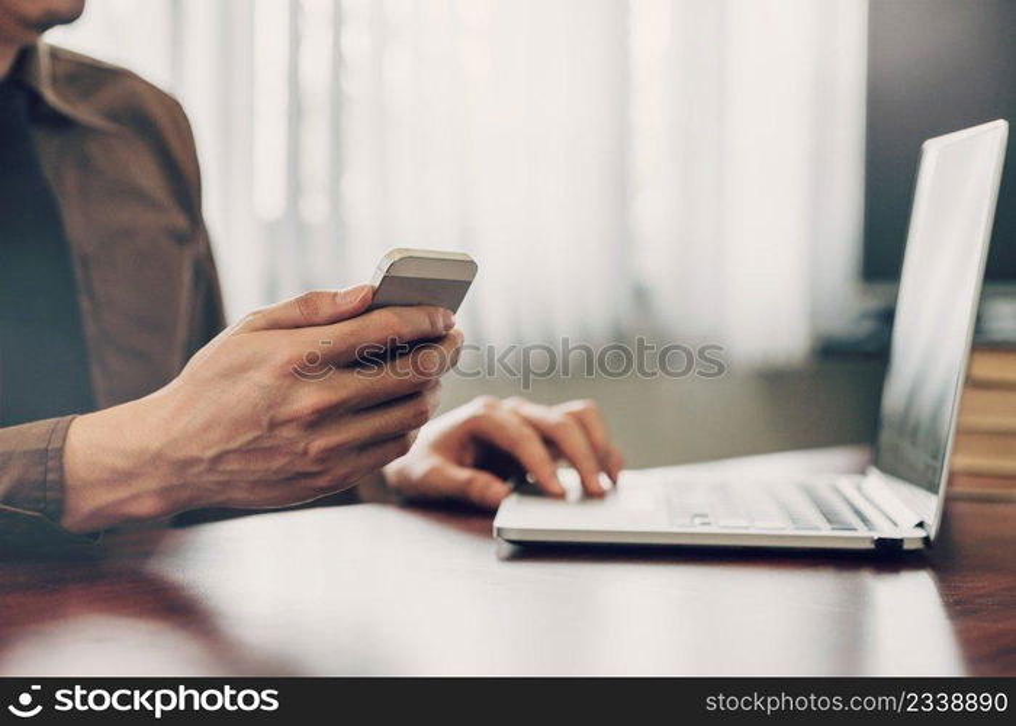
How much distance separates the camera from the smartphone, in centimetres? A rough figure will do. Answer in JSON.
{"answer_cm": 75}
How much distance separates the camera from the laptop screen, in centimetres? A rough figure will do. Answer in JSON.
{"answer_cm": 85}
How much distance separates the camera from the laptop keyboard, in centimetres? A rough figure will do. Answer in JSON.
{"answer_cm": 85}
